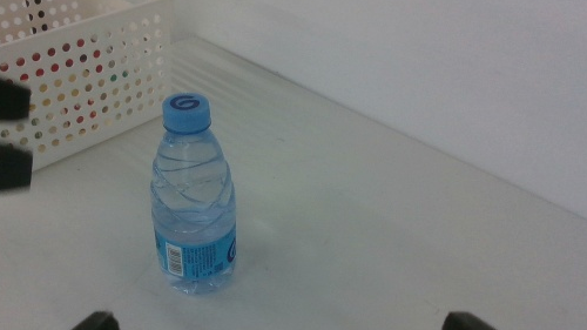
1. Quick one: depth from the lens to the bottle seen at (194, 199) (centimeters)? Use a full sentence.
From where the picture was taken, the bottle seen at (194, 199) is about 37.3 cm away.
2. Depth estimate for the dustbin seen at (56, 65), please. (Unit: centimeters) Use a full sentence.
From the lens, the dustbin seen at (56, 65) is about 50.3 cm away.
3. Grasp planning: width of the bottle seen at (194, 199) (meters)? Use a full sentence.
For the bottle seen at (194, 199), the width is 0.061 m.
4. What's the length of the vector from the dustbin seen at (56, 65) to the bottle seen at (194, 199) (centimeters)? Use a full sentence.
The dustbin seen at (56, 65) and the bottle seen at (194, 199) sit about 23.2 cm from each other.
